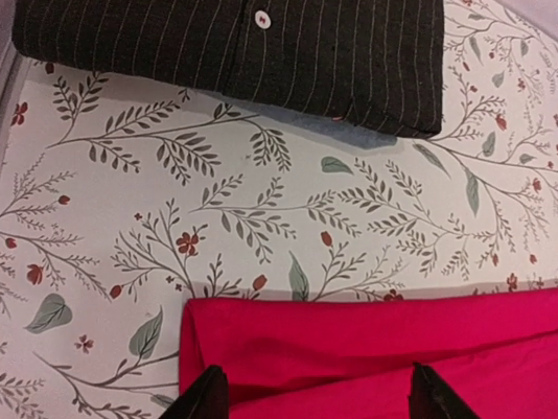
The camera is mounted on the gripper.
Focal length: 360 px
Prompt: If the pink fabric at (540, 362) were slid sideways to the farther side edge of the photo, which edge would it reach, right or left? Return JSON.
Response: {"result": "left"}

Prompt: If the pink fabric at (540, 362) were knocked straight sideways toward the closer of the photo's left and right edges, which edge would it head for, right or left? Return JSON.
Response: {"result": "right"}

